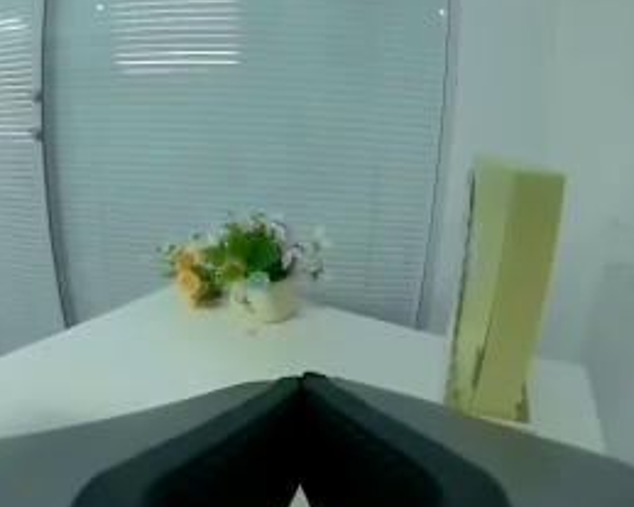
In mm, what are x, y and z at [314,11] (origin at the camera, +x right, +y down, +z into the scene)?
(-4, -588, 777)

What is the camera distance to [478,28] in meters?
0.759

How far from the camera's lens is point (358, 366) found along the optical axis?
1.826ft

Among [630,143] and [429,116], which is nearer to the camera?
[630,143]

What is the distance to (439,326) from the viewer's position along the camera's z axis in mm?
1021

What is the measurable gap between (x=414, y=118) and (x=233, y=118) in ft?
1.506

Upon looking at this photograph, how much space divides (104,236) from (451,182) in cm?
96.9

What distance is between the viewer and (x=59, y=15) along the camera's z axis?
0.762 m

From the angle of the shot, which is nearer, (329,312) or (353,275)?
(329,312)

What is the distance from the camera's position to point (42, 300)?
1026mm

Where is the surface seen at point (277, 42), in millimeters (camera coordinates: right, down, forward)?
(-96, -513, 804)

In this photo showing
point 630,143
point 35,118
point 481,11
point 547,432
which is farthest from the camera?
point 35,118

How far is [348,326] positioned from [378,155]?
45.2cm

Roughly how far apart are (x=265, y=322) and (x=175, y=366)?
17.9 cm

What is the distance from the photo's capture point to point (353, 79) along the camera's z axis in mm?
834

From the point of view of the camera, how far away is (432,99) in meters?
0.846

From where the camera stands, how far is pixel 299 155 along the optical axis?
2.947 ft

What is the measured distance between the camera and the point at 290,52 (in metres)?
0.813

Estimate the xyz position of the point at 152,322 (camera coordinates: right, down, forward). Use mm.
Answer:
(-292, 129, 635)

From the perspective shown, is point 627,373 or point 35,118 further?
point 35,118

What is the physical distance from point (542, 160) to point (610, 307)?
1.348 feet

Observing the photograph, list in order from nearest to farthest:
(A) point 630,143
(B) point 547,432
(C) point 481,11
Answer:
(B) point 547,432 → (A) point 630,143 → (C) point 481,11

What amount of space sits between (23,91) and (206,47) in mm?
570
